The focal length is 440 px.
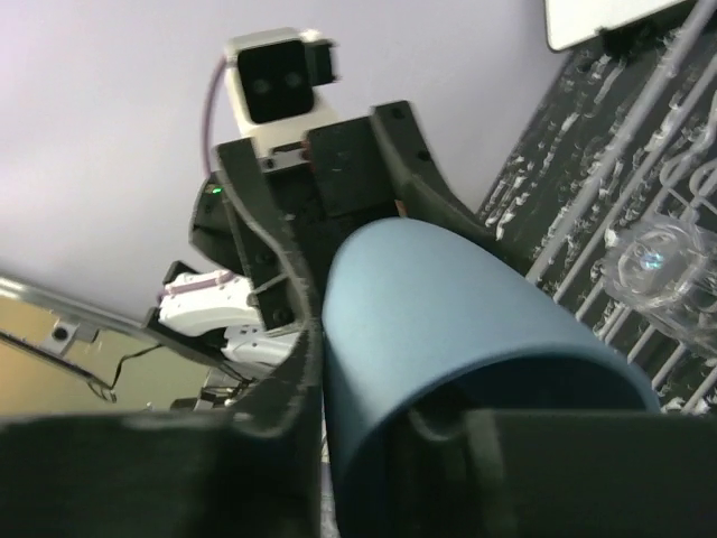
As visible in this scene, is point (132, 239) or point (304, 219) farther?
point (132, 239)

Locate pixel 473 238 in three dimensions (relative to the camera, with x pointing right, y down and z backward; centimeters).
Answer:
(4.2, -1.4, -16.9)

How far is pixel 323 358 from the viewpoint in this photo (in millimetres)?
110

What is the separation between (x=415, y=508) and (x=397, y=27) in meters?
0.756

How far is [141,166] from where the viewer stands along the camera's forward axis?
0.709 m

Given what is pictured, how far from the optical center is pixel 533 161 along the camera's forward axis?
67.5 centimetres

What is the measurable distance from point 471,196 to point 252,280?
0.646 metres

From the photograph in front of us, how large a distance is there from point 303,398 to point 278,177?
177 millimetres

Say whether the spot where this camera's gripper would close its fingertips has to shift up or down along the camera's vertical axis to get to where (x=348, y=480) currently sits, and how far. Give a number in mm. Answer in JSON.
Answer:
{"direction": "down", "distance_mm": 22}

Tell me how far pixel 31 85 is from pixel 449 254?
2.569ft

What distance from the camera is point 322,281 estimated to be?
0.742 ft

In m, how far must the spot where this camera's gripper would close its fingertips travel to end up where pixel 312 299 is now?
0.019

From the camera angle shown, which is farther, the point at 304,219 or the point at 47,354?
the point at 47,354

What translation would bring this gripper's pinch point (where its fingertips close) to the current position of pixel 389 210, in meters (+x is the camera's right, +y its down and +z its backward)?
(0.016, -0.054, -0.093)

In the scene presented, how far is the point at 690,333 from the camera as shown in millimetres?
281

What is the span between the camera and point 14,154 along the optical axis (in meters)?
0.674

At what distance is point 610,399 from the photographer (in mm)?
108

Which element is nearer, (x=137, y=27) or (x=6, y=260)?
(x=137, y=27)

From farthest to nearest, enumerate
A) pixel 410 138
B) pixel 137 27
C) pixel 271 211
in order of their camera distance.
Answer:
pixel 137 27, pixel 410 138, pixel 271 211

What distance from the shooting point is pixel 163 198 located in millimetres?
731

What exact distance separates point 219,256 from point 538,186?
1.618 ft

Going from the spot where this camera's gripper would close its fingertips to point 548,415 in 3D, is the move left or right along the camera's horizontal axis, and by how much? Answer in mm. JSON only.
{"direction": "right", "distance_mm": 16}

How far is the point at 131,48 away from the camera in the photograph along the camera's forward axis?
0.649 metres

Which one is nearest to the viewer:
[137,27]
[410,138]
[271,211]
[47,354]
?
[271,211]

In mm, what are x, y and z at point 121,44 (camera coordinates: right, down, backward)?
(-359, -341, -645)

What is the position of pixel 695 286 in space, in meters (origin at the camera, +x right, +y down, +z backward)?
(0.199, 0.007, -0.260)

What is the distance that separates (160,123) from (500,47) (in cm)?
56.3
